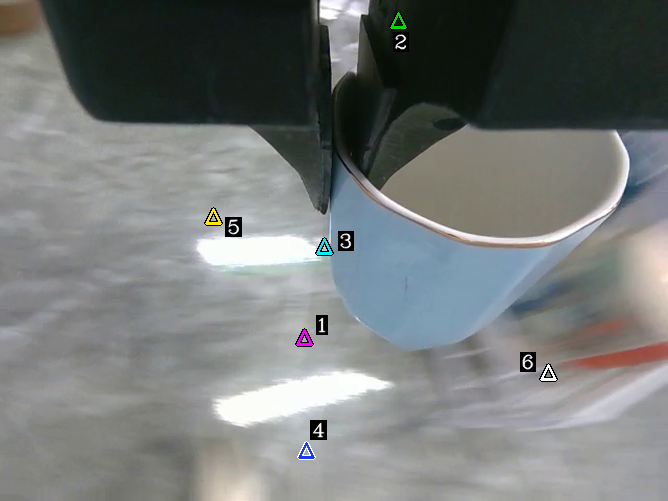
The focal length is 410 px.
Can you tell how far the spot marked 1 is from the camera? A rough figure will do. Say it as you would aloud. three hundred twenty-nine millimetres
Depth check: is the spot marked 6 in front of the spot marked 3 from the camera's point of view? no
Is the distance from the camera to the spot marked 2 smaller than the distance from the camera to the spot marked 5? yes
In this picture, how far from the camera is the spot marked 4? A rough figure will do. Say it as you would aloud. two hundred ninety-nine millimetres
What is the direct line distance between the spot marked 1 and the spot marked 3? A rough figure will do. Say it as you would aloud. eighty-four millimetres
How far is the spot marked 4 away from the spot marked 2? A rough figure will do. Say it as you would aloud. two hundred ninety-eight millimetres
